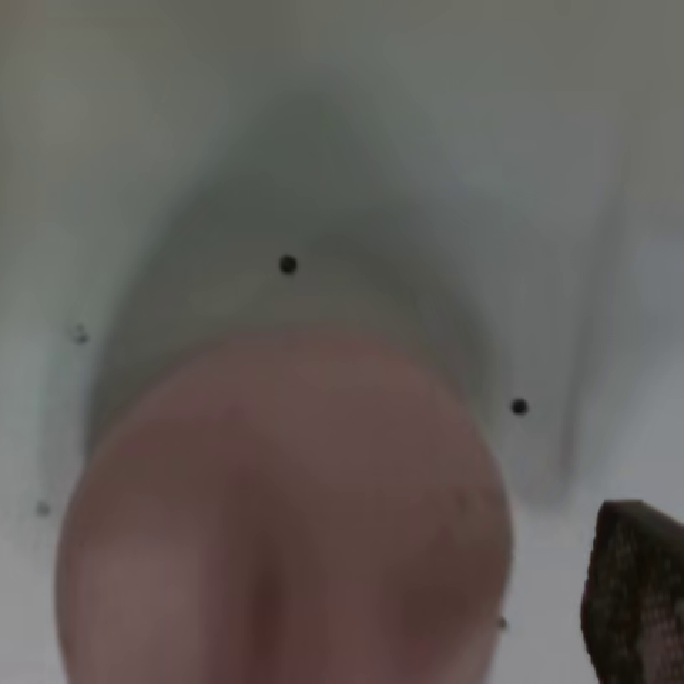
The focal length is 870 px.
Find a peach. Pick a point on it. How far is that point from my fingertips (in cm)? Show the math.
Where the fingertips would meet: at (248, 559), depth ≈ 12.0 cm
Peach: at (287, 515), depth ≈ 11.5 cm
Ahead = object depth − fingertip depth = 11.5 − 12.0 = -0.5 cm
Right of the fingertips ≈ 0.5 cm
Down from the fingertips ≈ -0.7 cm
Straight-line distance = √(ahead² + right² + down²) = √((-0.5)² + 0.5² + (-0.7)²) = 1.0 cm
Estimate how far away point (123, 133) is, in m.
0.127
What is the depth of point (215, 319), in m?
0.135
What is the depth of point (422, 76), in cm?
12.3
